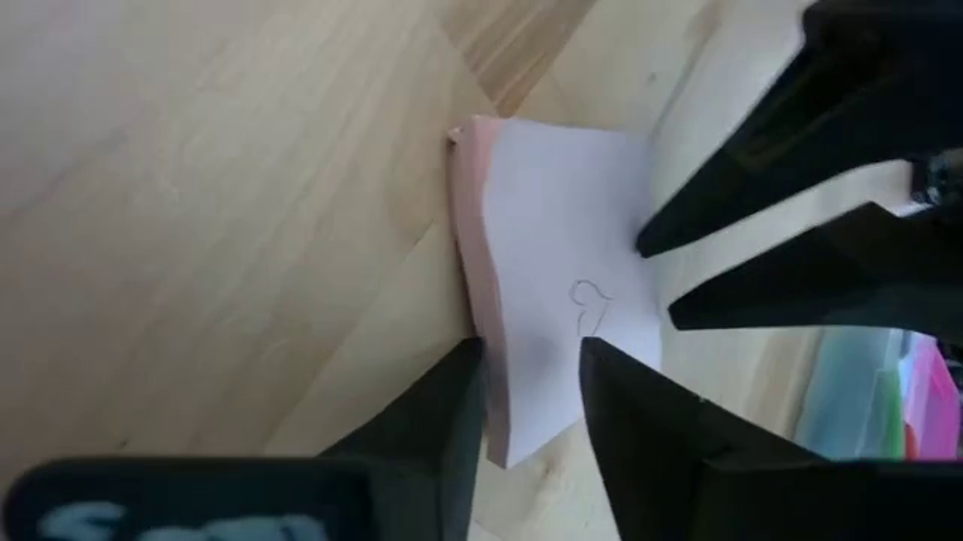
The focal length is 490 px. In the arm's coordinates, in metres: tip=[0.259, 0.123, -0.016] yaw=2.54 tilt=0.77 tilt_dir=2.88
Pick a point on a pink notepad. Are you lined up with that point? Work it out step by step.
Pink notepad: pixel (549, 188)
Spot straight below the gripper: (530, 356)
Error right in the image ≈ 0.005 m
Error up in the image ≈ 0.036 m
Image right, in the arm's axes = (cos(yaw), sin(yaw)) = (cos(2.54), sin(2.54)) = (-0.824, 0.566)
Image up, in the arm's axes = (-sin(yaw), cos(yaw)) = (-0.566, -0.824)
Move = error right × image right + error up × image up = 0.005 × (-0.824, 0.566) + 0.036 × (-0.566, -0.824) = (-0.024, -0.027) m
Target = tip + move = (0.259, 0.123) + (-0.024, -0.027) = (0.235, 0.096) m
Length of the move = √((-0.024)² + (-0.027)²) = 0.036 m
Lined up (within 0.02 m)? 0.036 ≥ 0.02, so no
